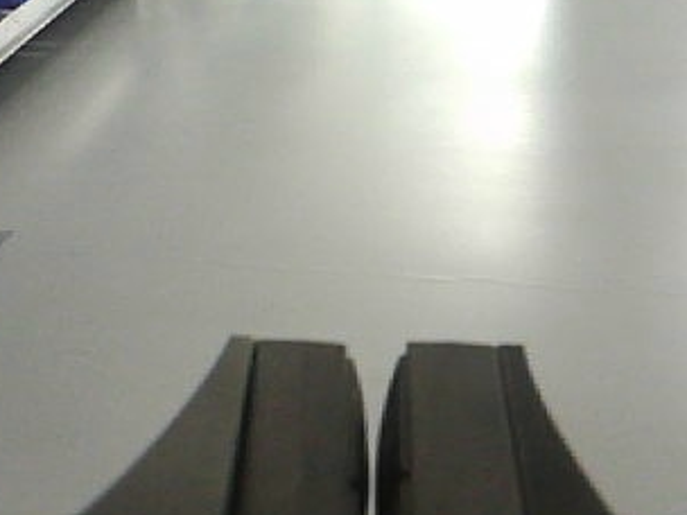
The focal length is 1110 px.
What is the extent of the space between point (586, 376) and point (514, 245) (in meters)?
0.418

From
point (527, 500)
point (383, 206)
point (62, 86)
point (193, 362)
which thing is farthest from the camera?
point (62, 86)

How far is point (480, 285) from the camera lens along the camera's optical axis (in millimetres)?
1976

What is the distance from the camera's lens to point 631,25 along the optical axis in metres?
3.250

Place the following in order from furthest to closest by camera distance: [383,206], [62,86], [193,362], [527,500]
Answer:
[62,86] > [383,206] > [193,362] > [527,500]

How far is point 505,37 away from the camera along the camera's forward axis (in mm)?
3175

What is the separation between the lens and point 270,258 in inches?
81.28

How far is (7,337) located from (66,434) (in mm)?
292

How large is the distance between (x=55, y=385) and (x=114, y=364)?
9.3 centimetres

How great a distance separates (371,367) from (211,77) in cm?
136.6

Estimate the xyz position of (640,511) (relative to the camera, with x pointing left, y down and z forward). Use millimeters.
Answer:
(-377, 323, 1484)

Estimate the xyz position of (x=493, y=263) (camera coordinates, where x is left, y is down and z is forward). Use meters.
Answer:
(-0.267, 0.011, 2.041)

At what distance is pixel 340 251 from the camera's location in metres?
2.080

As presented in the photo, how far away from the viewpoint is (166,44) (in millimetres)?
3147

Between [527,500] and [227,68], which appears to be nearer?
[527,500]

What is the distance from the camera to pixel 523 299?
76.24 inches

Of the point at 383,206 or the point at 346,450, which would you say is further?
the point at 383,206

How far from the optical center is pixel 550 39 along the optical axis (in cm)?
314.9

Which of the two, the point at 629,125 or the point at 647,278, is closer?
the point at 647,278

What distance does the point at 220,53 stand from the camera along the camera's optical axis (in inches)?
121.20

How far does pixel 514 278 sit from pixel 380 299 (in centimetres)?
24.4

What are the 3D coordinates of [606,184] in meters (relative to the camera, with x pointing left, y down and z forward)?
(-0.536, -0.150, 2.321)

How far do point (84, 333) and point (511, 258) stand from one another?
762mm
